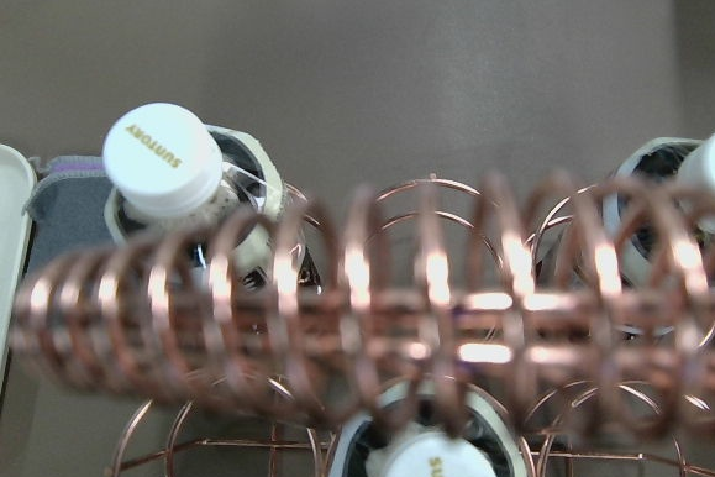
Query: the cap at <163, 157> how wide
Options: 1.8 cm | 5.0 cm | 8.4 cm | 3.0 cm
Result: 3.0 cm
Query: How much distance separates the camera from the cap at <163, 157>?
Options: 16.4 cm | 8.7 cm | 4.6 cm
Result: 16.4 cm
